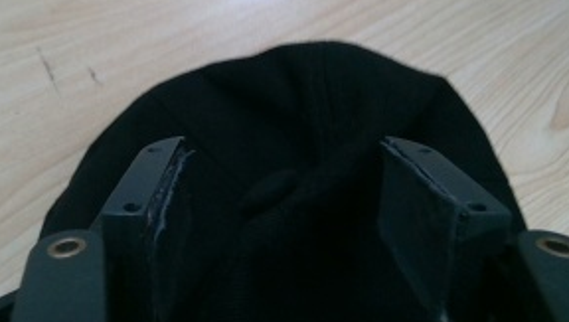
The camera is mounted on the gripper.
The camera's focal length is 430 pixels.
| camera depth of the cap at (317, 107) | 209 mm |
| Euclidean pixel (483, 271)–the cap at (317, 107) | 142 mm |
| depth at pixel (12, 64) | 232 mm |
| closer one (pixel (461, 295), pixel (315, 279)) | pixel (461, 295) |
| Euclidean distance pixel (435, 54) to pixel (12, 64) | 246 mm |
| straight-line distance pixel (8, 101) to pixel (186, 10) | 116 mm |
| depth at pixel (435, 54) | 256 mm |
